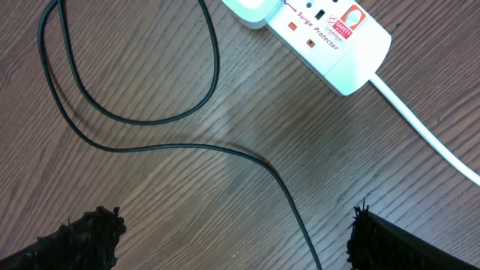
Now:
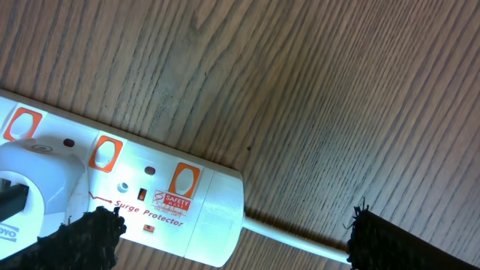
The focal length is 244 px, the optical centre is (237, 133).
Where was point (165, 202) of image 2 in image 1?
[334, 26]
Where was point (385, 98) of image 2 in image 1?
out of view
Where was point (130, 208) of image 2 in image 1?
[306, 22]
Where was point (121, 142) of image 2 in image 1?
out of view
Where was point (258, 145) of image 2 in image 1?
[405, 25]
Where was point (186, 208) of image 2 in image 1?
[346, 37]
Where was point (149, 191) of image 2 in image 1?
[326, 14]
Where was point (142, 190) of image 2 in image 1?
[321, 11]
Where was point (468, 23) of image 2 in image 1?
out of view
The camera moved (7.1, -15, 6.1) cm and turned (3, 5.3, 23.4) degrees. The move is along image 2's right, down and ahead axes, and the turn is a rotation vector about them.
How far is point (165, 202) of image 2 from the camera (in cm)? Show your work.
In image 1: (334, 26)
Lens distortion: small
Without the rotation = (334, 26) rotated by (-3, -5.3, -23.4) degrees = (262, 19)
Disparity in y = 19 - 202 = -183 px
Pixels from centre = 19 - 133 = -114 px
Depth = (focal length × move down - pixels from centre × move ahead) / disparity = (244 × (-15) - (-114) × 6.1) / (-183) = (-3660 - (-695.4)) / (-183) = -2964.6 / (-183) = 16.2 cm
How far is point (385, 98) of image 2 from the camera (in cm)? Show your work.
In image 1: out of view, so can't triangulate
Depth by eye ≈ 18.1 cm
